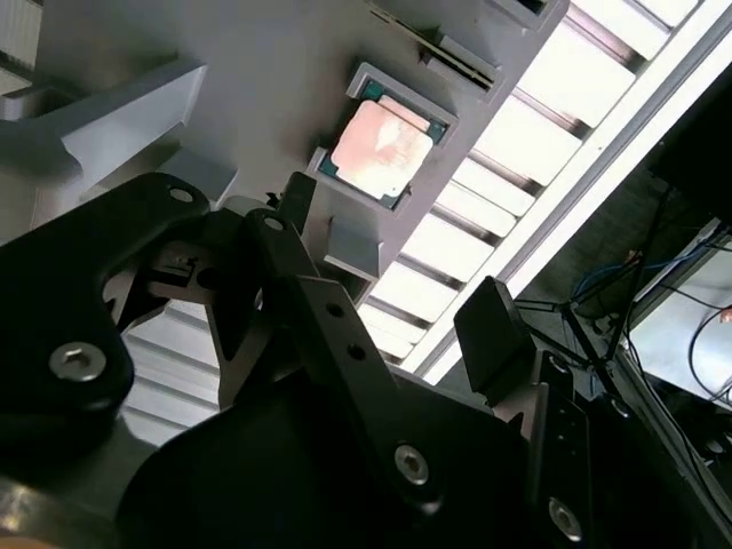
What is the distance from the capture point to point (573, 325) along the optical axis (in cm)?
113.7

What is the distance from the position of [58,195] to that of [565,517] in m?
0.13

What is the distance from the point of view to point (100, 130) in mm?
147

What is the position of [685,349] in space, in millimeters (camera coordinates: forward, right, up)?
(1265, 907, -218)

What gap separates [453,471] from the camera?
7.1cm

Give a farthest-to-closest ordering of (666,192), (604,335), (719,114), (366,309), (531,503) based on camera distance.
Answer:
(604,335) > (666,192) > (719,114) > (366,309) > (531,503)

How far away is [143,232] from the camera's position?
0.09 m

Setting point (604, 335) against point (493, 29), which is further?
point (604, 335)

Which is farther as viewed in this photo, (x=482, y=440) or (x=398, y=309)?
(x=398, y=309)

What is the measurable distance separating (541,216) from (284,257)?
222 mm

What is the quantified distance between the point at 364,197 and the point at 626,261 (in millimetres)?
1246

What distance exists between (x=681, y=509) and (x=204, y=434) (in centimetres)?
8.5

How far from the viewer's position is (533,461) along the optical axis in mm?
74

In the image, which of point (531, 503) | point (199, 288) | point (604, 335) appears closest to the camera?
point (531, 503)

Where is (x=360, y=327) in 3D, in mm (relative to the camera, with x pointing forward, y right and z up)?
(85, -1, -10)

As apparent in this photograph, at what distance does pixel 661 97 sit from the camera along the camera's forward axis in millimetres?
239

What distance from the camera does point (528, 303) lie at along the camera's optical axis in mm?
1237

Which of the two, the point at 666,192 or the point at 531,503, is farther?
the point at 666,192

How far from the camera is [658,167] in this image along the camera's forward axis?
109.7 cm

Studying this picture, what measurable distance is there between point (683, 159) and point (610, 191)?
1027 millimetres

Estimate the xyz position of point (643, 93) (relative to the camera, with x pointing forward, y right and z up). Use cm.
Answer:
(23.8, 14.8, 9.5)

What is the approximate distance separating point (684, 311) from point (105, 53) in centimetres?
138.8

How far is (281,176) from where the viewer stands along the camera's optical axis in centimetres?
25.9
